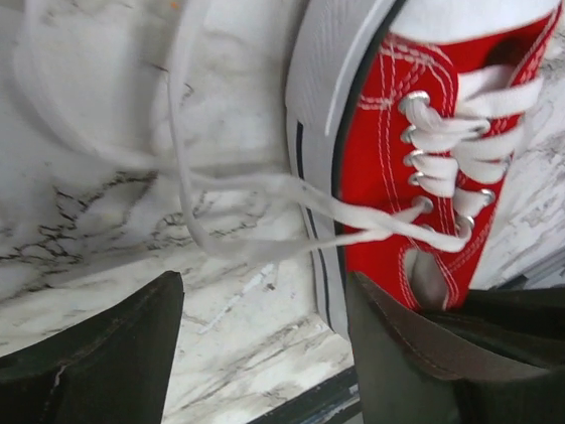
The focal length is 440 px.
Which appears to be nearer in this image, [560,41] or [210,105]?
[210,105]

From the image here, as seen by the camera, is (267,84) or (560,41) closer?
(267,84)

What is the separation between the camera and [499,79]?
0.143m

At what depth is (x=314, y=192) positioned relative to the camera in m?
0.162

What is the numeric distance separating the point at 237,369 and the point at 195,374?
0.031m

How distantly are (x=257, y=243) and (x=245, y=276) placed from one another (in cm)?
2.0

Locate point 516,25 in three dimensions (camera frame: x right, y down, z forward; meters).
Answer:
(0.067, -0.053, 0.125)

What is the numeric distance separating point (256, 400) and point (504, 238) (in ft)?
0.941

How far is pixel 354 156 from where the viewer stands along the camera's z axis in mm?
147

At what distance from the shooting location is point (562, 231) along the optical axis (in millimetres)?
567

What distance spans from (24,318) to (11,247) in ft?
0.101

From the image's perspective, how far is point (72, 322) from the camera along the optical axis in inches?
6.07

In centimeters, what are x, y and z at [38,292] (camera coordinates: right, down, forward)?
(-7.8, 2.6, 13.8)

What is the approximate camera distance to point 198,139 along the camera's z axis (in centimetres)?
14.1

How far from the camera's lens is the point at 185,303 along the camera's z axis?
186 millimetres

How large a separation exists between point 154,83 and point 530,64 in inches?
4.65

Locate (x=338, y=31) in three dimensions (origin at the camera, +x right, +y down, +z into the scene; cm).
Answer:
(1.6, -5.0, 12.2)

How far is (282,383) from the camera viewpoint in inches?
11.96

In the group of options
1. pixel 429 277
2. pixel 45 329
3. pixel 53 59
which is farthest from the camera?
pixel 429 277

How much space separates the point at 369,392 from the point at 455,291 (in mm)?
120

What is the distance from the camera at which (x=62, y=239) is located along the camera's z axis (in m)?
0.132

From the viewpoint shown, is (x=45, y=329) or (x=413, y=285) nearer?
(x=45, y=329)

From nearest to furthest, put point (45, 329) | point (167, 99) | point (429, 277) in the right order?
1. point (167, 99)
2. point (45, 329)
3. point (429, 277)
